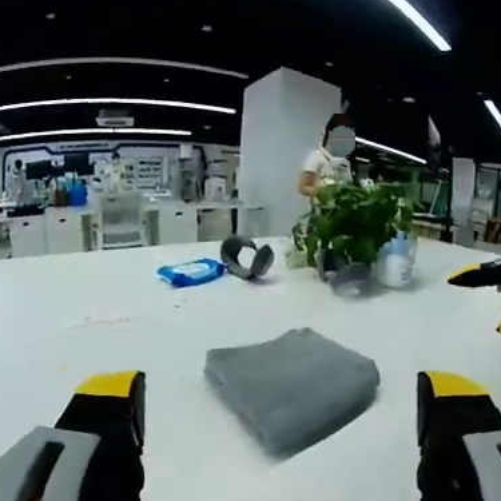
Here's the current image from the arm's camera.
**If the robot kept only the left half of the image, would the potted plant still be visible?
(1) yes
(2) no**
(2) no

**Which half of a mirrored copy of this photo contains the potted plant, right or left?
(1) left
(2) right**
(1) left

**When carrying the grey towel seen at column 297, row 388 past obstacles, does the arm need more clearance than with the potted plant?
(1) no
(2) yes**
(1) no

